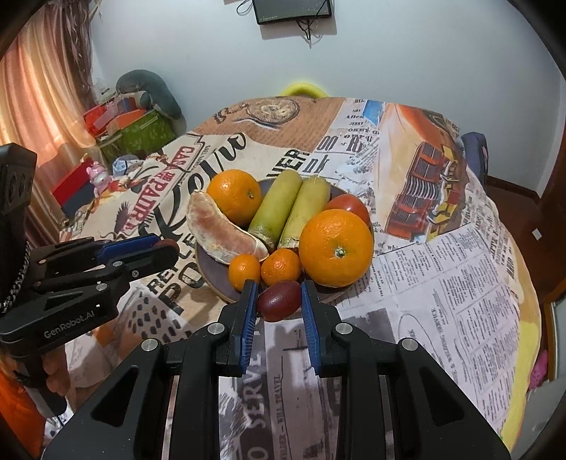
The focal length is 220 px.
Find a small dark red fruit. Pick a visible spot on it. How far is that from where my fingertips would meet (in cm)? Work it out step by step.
Where the fingertips would meet: at (278, 294), depth ≈ 12.9 cm
Small dark red fruit: at (279, 300), depth ≈ 11.0 cm
Ahead = object depth − fingertip depth = 11.0 − 12.9 = -1.9 cm
Right of the fingertips ≈ 0.1 cm
Down from the fingertips ≈ -0.2 cm
Distance = √(ahead² + right² + down²) = √((-1.9)² + 0.1² + (-0.2)²) = 1.9 cm
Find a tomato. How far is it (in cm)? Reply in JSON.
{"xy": [346, 202], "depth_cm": 20.4}
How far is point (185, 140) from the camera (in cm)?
44.5
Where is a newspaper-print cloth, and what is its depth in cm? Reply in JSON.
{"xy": [446, 280], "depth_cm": 17.1}
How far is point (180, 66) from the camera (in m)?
1.033
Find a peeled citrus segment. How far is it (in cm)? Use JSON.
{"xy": [223, 240], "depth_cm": 21.6}
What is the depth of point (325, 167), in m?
0.331
